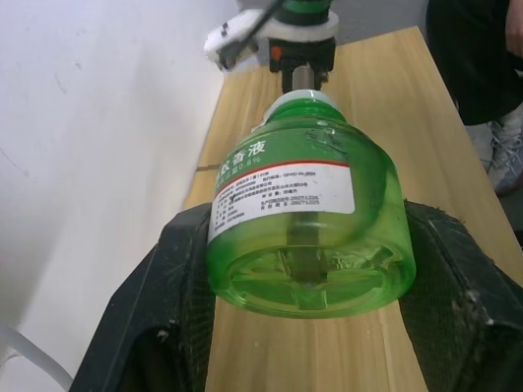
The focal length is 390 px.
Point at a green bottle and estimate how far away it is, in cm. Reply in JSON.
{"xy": [308, 241], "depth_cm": 6.7}
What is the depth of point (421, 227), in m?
0.077
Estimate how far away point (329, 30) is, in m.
0.272
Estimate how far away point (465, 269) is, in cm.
6.5
